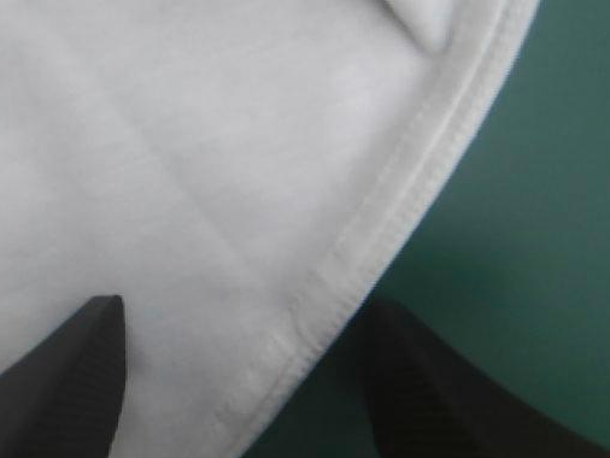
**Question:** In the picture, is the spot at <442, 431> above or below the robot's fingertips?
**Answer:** In the picture, the spot at <442, 431> is below the robot's fingertips.

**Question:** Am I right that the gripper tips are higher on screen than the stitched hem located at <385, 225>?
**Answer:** No.

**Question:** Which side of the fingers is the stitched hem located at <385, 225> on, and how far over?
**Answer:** 1.0 in to the right, roughly.

